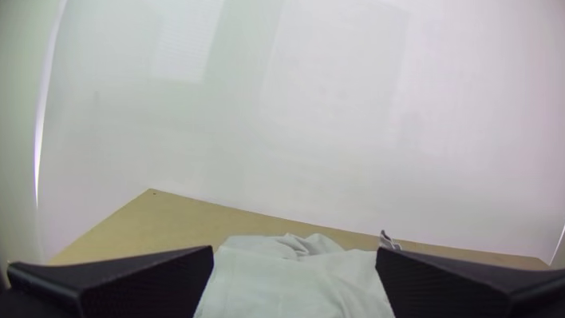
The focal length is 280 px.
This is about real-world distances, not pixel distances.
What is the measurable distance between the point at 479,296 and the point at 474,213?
72.2 centimetres

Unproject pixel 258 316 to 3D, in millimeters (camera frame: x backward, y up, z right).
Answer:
(-214, -137, -22)

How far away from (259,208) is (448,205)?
45.7 cm

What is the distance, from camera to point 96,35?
49.9cm

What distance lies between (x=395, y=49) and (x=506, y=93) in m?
0.357

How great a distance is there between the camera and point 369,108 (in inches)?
21.65

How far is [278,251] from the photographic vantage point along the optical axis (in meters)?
0.311

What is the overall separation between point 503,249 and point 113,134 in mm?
1101

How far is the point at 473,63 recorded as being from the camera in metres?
0.533

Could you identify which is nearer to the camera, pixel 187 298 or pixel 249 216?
pixel 187 298

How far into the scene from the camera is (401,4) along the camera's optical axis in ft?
1.678

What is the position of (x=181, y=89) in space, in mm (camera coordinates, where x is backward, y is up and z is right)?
(-529, 144, -206)

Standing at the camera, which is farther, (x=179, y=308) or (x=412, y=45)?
(x=412, y=45)

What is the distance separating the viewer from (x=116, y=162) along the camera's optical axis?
1.787ft

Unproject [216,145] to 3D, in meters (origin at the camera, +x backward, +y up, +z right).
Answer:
(-0.550, 0.028, -0.133)

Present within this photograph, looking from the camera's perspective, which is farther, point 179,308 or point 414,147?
point 414,147

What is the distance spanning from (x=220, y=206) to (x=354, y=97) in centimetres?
35.5

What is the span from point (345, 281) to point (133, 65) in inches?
22.55

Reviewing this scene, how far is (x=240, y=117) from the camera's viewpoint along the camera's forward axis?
21.39 inches

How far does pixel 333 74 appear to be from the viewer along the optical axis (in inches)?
21.14

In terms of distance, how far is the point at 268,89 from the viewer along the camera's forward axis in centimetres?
53.8
